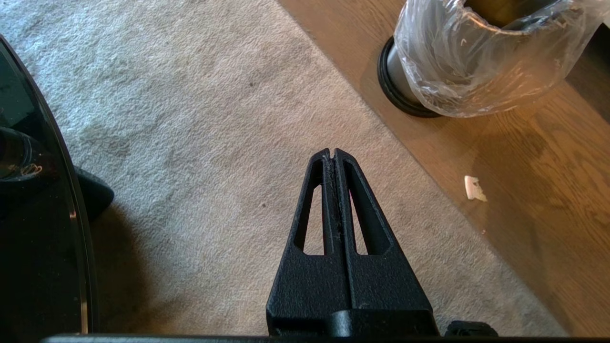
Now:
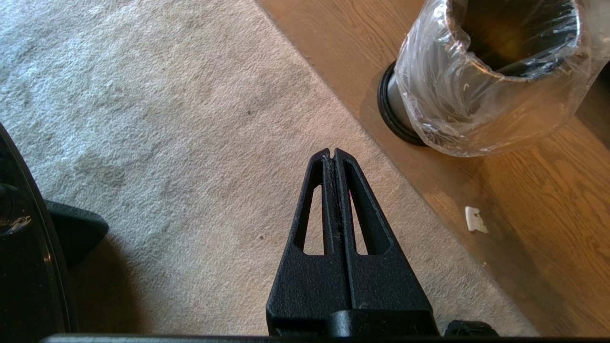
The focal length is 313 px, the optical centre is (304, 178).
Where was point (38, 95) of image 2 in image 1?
[44, 67]
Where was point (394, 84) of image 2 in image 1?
[394, 55]
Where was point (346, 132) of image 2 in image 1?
[346, 103]
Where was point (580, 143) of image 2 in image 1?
[578, 114]
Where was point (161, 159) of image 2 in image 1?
[165, 130]
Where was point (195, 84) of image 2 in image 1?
[198, 57]
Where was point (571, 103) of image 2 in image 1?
[566, 59]
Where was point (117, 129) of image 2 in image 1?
[122, 101]
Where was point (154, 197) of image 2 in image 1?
[158, 167]
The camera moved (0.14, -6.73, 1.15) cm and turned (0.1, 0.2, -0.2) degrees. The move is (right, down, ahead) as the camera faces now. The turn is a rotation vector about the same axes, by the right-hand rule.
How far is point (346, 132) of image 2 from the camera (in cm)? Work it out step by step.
Same point in image 1: (346, 103)
Lens distortion: small
Corrected for the turn = (346, 103) rotated by (-0.1, -0.2, 0.2) degrees = (345, 104)
Shift in y = 104 - 132 = -28 px
Pixels from centre = 104 - 178 = -74 px
Depth = (focal length · move down - pixels from centre · move ahead) / shift = (313 · (-6.73) - (-74) · 1.15) / (-28) = (-2106.49 - (-85.1)) / (-28) = -2021.39 / (-28) = 72.2 cm
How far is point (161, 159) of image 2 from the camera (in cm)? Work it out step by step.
Same point in image 1: (165, 130)
Lens distortion: small
Corrected for the turn = (165, 130) rotated by (-0.1, -0.2, 0.2) degrees = (164, 130)
Shift in y = 130 - 159 = -29 px
Pixels from centre = 130 - 178 = -48 px
Depth = (focal length · move down - pixels from centre · move ahead) / shift = (313 · (-6.73) - (-48) · 1.15) / (-29) = (-2106.49 - (-55.2)) / (-29) = -2051.29 / (-29) = 70.7 cm
